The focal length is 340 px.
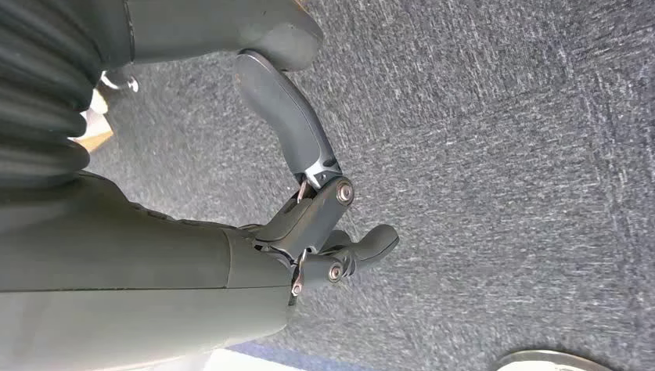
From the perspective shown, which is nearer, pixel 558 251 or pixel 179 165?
pixel 558 251

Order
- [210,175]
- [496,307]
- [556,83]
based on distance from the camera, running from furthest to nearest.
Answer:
[210,175] → [496,307] → [556,83]

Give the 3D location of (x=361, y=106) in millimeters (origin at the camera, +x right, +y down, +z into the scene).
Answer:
(61, -143, 614)

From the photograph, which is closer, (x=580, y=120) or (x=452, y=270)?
(x=580, y=120)

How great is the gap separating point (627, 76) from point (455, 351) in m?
0.59

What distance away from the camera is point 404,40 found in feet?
1.73

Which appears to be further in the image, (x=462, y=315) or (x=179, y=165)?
(x=179, y=165)

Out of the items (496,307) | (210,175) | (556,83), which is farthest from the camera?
(210,175)

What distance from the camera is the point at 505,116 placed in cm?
49.3

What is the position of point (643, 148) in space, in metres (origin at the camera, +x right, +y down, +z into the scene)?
(0.402, -0.047, 0.424)

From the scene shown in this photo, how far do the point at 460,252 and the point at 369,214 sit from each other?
19.0cm

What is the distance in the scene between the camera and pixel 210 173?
37.50 inches

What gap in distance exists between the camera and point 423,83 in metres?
0.54

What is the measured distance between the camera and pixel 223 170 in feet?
2.99

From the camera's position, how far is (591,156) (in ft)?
1.50

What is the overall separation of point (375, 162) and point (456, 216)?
17.7 centimetres

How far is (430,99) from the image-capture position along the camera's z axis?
54.3cm

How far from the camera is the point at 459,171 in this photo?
56.4cm

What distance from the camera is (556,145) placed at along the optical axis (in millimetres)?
473

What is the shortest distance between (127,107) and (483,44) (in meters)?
1.03

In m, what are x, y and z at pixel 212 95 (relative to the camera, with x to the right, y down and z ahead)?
(-0.279, -0.218, 0.820)

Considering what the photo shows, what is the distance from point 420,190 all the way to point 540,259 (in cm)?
22.2

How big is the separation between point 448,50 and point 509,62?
0.282ft
